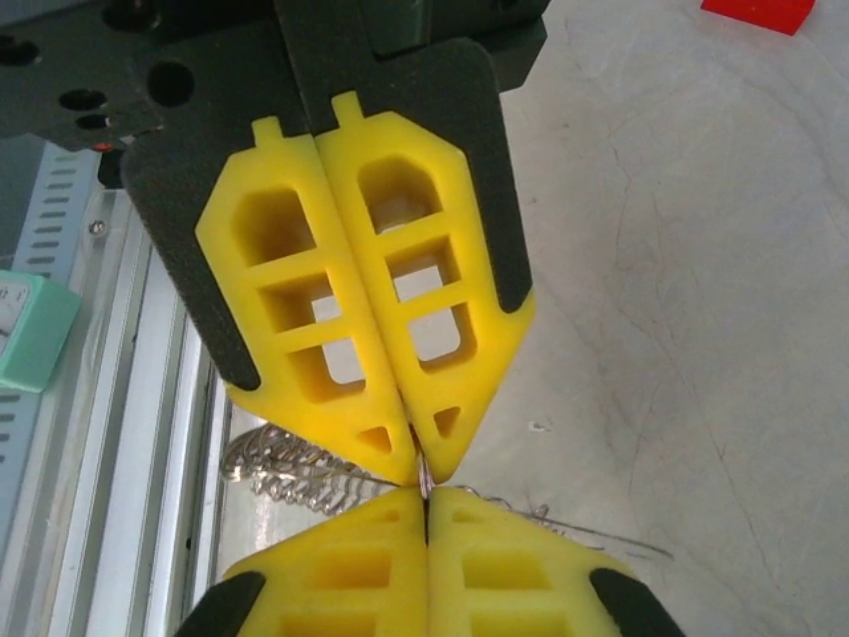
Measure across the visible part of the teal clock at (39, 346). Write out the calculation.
Real span ≈ 6.3 cm
Endpoints: (39, 276), (39, 390)
Span in the image = 390 − 276 = 114 px
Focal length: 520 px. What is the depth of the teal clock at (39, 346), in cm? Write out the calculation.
Distance from the camera = focal length × real span / span in the image = 520 × 6.3 / 114 = 28.7 cm
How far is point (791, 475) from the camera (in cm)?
25.4
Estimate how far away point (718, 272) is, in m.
0.29
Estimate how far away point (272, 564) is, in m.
0.07
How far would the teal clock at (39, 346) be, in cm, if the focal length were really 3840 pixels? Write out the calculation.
Distance from the camera = focal length × real span / span in the image = 3840 × 6.3 / 114 = 212.2 cm
